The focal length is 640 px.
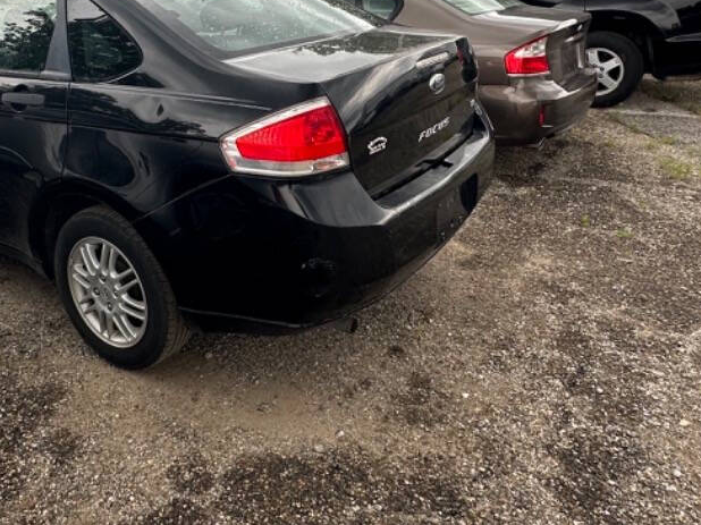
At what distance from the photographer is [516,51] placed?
4134 millimetres

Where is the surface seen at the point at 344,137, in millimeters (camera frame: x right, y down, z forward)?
(-28, -420, 2139)

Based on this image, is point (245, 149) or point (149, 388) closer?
point (245, 149)

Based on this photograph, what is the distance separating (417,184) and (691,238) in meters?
2.26

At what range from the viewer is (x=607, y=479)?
242 cm

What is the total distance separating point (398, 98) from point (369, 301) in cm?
75

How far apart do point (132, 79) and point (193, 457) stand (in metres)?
1.36

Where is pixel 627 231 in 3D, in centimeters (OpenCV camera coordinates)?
(157, -22, 415)

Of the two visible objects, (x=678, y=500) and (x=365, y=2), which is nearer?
(x=678, y=500)

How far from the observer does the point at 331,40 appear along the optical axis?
2.60 meters

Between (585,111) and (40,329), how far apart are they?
149 inches

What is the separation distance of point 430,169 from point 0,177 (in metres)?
1.82

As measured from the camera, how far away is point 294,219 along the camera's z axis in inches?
81.6

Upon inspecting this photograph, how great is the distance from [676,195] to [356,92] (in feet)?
10.7

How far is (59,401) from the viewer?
8.09ft

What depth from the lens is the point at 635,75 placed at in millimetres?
6387

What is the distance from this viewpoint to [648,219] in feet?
14.2

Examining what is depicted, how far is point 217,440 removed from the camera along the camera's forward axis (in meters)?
2.38

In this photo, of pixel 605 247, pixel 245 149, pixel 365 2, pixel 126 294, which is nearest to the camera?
pixel 245 149

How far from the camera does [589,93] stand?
4659mm

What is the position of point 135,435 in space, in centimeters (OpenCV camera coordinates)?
(-79, 62, 235)

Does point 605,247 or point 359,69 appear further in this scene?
point 605,247

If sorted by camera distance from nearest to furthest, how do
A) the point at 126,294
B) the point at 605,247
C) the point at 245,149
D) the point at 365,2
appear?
the point at 245,149, the point at 126,294, the point at 605,247, the point at 365,2
